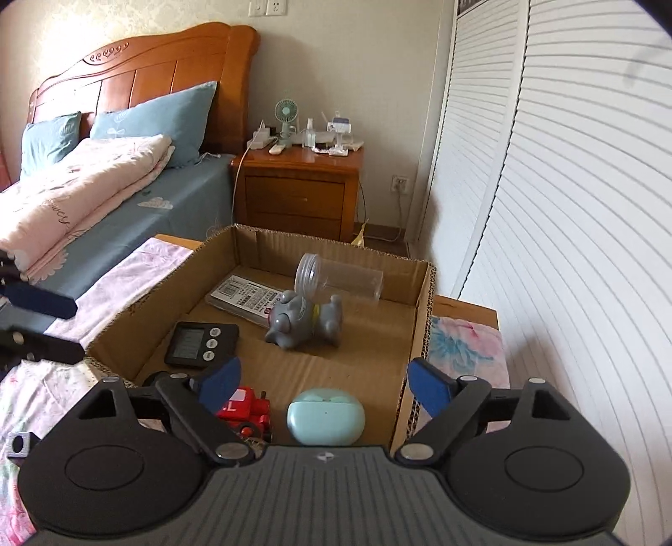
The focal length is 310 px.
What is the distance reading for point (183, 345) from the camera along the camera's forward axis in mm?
279

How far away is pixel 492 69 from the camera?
59.0 cm

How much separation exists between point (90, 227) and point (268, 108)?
944 millimetres

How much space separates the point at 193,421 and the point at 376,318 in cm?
29.3

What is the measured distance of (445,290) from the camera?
96.8 cm

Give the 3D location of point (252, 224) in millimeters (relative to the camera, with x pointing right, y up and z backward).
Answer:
(-292, 260, -1214)

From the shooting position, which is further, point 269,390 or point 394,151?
point 394,151

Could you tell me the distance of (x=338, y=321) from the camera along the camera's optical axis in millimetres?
286

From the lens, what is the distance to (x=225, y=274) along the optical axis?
38.5 centimetres

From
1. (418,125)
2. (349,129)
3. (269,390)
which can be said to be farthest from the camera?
(418,125)

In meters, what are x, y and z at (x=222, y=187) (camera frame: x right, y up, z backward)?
(-0.379, 0.372, -1.065)

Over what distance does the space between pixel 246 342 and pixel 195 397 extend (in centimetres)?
23.2

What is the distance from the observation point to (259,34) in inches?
40.54

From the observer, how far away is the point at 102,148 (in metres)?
0.91

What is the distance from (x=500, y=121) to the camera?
570 mm

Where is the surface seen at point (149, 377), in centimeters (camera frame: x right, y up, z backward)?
(-16.5, -8.3, -25.2)

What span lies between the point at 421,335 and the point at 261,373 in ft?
0.47

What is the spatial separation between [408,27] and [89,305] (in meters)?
1.47

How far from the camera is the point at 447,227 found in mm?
1029

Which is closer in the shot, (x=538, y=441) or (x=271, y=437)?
(x=538, y=441)

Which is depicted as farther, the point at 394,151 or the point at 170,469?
the point at 394,151

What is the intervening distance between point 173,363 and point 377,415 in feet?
0.62

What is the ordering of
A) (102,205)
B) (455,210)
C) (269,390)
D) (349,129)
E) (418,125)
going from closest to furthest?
(269,390), (102,205), (455,210), (349,129), (418,125)
